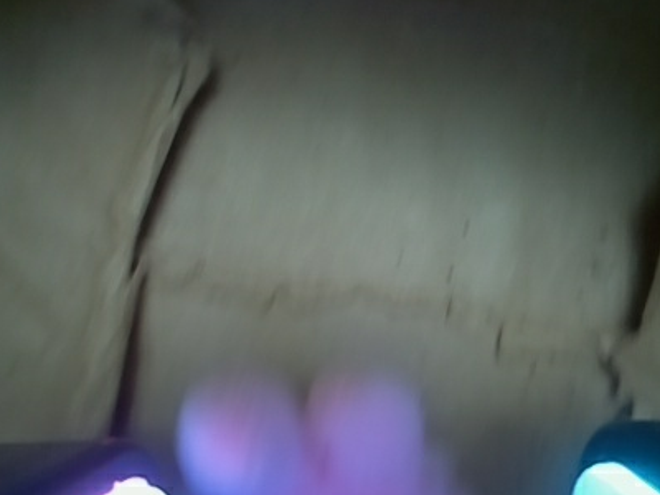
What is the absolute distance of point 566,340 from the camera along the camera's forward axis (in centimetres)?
11.0

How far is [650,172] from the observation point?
0.371 ft

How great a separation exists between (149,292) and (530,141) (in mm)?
83

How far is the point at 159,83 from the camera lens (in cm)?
10.9

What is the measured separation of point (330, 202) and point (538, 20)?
0.06m

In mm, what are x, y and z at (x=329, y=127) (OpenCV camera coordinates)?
(0, -24, 112)

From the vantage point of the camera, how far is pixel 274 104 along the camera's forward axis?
0.11 meters

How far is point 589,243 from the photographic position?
112 mm

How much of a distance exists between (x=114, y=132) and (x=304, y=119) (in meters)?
0.04

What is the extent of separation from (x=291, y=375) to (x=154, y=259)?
0.04 metres

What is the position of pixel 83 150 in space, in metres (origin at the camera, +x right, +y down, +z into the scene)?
(-0.048, -0.019, 0.107)

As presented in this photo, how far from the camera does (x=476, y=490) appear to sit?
0.343 feet

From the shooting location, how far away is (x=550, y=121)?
0.11 metres

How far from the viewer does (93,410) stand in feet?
0.33

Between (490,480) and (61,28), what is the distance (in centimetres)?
12.5

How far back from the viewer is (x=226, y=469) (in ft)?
0.34

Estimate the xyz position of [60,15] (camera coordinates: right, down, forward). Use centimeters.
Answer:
(-5.4, -4.7, 11.0)
